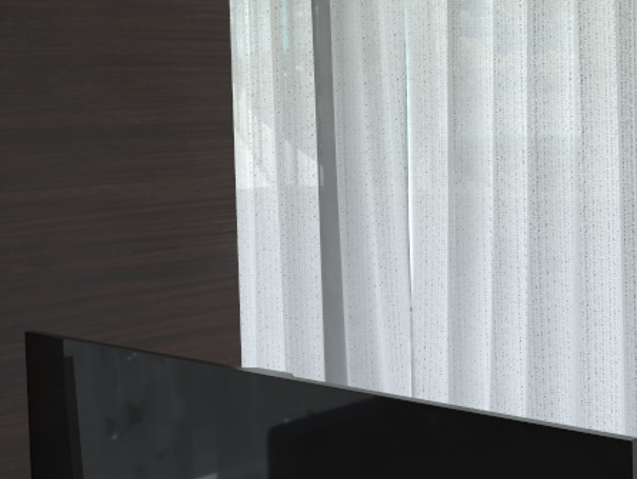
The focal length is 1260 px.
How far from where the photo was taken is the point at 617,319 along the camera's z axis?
3.08 m

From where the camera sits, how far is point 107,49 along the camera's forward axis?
255 centimetres

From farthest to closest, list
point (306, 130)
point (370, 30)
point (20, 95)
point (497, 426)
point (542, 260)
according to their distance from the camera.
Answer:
point (306, 130)
point (370, 30)
point (542, 260)
point (20, 95)
point (497, 426)

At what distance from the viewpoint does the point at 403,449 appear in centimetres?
173

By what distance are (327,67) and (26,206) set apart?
4.48ft

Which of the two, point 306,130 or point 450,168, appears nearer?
point 450,168

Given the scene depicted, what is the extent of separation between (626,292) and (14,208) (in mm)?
1415

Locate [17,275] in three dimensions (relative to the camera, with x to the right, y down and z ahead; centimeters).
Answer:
(-58, 7, 242)

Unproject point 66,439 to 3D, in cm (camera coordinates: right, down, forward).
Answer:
(-45, 36, 226)

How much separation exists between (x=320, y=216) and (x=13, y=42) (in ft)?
4.62

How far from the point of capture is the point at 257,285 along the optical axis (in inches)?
151

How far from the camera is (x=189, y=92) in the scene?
2.72m

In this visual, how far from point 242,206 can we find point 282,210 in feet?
0.73

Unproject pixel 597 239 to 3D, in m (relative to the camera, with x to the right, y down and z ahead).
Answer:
(0.66, 0.00, 3.06)

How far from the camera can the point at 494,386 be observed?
10.7 feet

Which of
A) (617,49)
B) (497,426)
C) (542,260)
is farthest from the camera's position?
(542,260)

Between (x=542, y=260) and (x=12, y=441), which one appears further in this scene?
(x=542, y=260)

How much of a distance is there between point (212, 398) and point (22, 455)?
2.11ft

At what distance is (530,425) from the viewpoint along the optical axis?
62.4 inches

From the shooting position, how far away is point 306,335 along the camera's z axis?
373 cm

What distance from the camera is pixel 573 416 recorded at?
3.16 m

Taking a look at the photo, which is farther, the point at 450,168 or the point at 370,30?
the point at 370,30

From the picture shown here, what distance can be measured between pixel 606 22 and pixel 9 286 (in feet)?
5.04
